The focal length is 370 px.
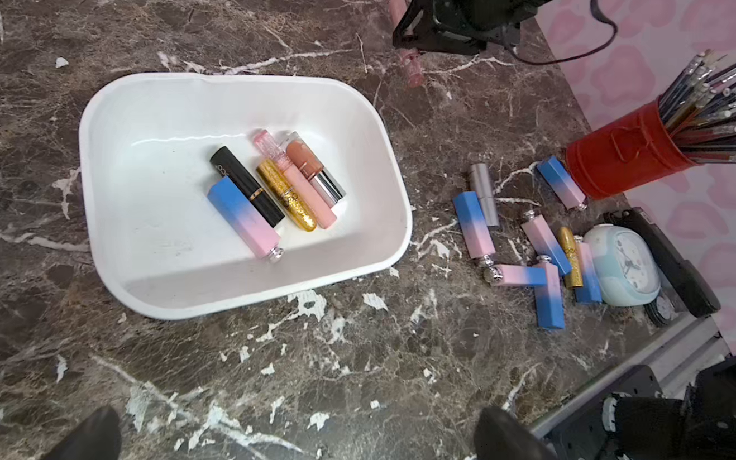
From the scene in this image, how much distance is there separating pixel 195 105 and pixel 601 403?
0.514m

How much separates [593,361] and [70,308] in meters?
0.553

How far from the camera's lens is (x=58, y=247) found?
0.235 m

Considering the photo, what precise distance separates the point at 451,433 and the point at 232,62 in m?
0.397

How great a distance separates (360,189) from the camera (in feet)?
1.234

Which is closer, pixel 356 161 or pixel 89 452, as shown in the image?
pixel 89 452

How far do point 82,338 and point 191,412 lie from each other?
91 millimetres

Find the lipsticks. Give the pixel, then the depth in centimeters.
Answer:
(279, 191), 32.7 centimeters

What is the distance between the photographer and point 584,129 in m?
0.680

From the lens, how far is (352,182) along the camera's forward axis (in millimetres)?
382

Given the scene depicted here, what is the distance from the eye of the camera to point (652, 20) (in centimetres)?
66.6

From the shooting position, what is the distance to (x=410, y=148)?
45.6 centimetres

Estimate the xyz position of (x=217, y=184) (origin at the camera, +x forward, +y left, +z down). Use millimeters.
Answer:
(293, 125, -35)

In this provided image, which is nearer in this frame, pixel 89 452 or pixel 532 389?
pixel 89 452

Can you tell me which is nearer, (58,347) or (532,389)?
(58,347)

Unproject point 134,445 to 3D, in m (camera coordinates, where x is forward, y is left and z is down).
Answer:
(0.233, 0.157, 0.136)

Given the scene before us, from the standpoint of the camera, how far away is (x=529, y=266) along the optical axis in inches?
19.81

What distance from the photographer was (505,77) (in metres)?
0.609
